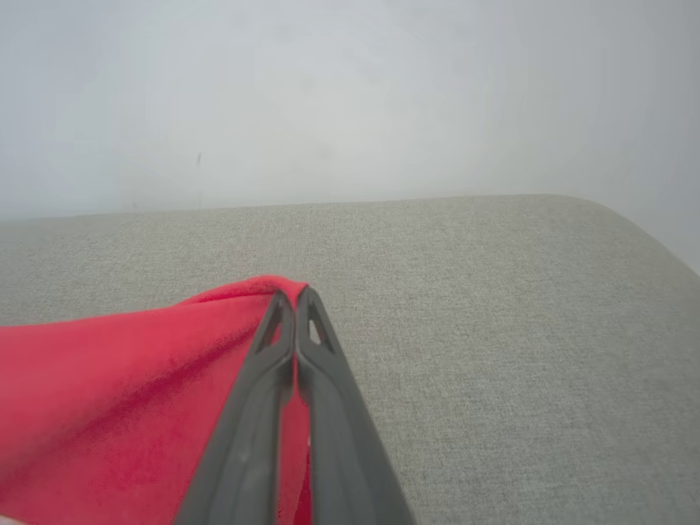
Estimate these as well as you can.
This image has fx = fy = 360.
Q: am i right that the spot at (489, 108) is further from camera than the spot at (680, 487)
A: Yes
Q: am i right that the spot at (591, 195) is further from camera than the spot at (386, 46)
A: Yes
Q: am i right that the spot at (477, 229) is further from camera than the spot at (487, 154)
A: No
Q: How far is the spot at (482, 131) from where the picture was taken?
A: 51.5 cm
